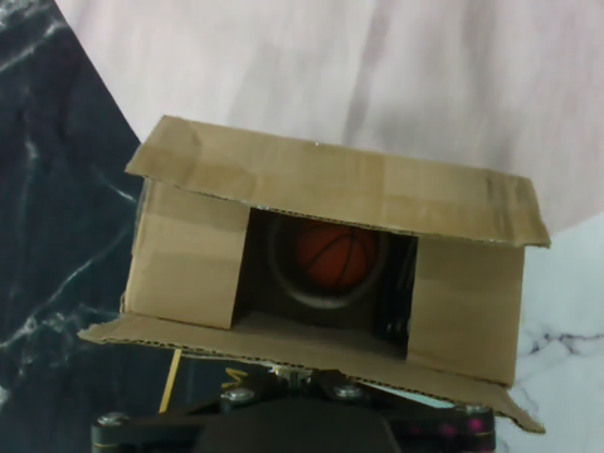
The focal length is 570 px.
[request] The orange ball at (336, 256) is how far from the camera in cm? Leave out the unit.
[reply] 38.5
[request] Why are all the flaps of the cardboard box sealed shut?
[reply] They are not sealed; the box is open.
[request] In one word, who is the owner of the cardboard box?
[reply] Unknown
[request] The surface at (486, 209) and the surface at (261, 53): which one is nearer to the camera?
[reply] surface at (486, 209)
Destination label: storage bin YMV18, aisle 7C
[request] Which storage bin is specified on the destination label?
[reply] The destination label specifies storage bin YMV18.
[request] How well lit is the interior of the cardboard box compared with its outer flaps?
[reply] The interior of the box is noticeably darker than its outer flaps.
